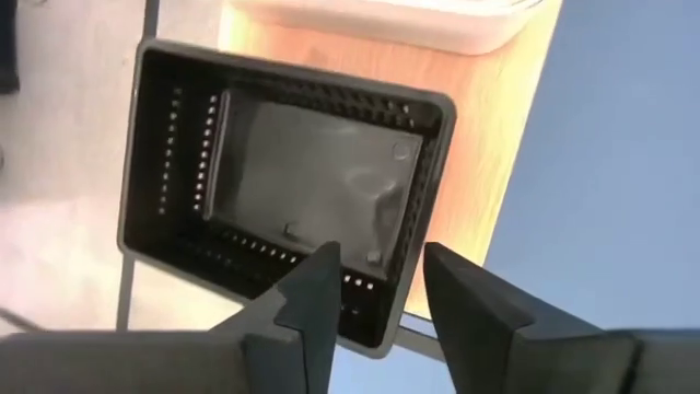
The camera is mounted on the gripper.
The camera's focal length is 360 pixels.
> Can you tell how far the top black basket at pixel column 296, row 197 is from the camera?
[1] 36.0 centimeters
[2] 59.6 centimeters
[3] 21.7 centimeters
[3]
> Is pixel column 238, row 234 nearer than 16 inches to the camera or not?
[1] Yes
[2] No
[1]
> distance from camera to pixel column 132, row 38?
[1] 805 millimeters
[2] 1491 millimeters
[2]
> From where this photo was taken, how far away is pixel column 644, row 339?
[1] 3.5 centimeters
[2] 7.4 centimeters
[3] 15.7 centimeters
[1]
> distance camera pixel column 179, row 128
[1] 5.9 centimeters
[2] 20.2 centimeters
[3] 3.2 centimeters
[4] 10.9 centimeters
[2]
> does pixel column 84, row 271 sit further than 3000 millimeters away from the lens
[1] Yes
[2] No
[2]
